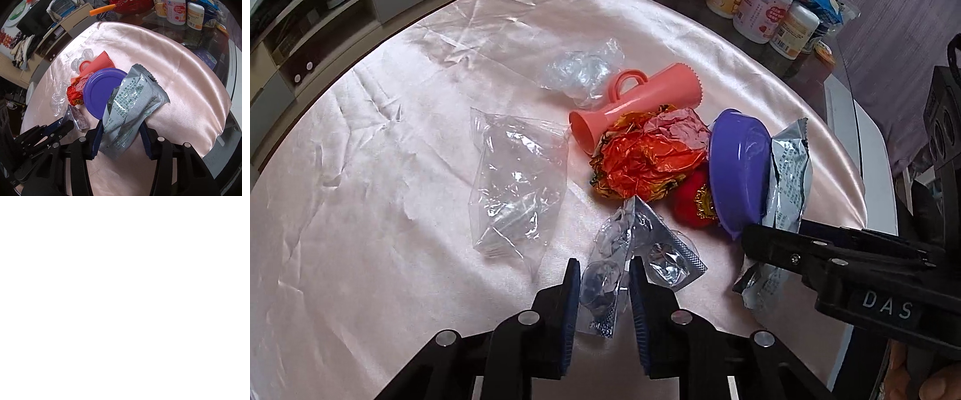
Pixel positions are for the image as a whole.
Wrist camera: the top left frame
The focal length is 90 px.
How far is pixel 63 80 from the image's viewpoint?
0.226 m

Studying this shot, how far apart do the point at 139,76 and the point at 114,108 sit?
0.141 feet

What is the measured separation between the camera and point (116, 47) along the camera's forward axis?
0.188 m

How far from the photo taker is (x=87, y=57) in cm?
17.1

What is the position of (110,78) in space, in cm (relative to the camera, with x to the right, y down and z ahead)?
(-1.3, -2.6, 11.5)

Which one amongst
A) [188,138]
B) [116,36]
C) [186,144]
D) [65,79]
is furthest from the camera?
[65,79]

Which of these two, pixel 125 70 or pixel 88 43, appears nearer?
pixel 125 70

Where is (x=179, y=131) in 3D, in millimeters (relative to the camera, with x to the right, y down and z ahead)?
(80, 44, 103)

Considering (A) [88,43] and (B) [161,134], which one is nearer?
(B) [161,134]

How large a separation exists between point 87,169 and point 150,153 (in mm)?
138

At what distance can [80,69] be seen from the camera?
16.8cm

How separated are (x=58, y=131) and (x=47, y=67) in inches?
57.96

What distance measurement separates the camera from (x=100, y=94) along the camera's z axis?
0.114 m

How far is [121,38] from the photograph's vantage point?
18.8 cm

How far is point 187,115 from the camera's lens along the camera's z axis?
0.345ft

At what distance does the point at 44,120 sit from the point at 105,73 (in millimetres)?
261

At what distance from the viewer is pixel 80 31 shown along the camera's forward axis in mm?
975
